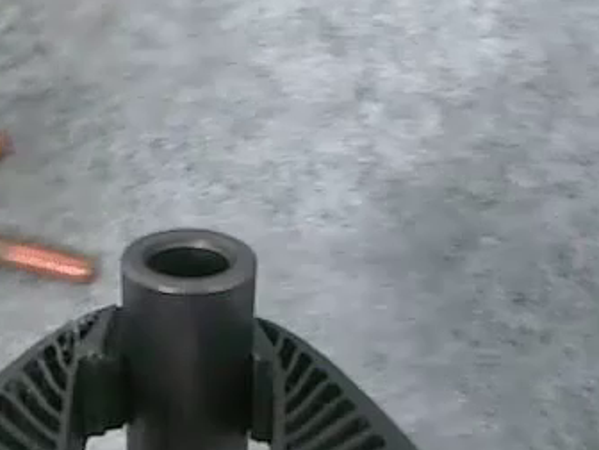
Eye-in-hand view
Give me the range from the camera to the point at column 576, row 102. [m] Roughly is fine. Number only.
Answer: 0.26
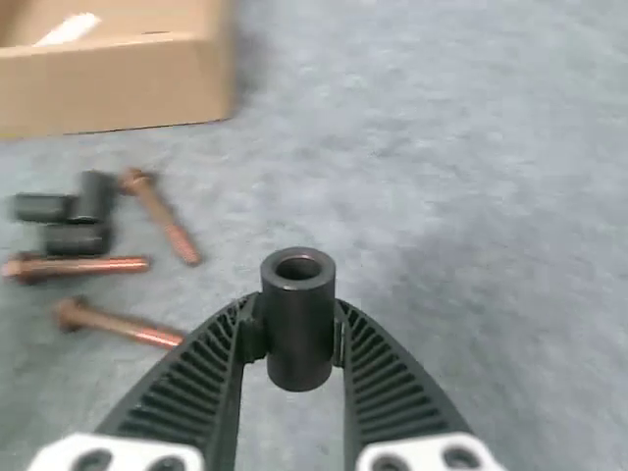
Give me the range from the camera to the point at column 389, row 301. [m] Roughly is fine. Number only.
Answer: 0.24
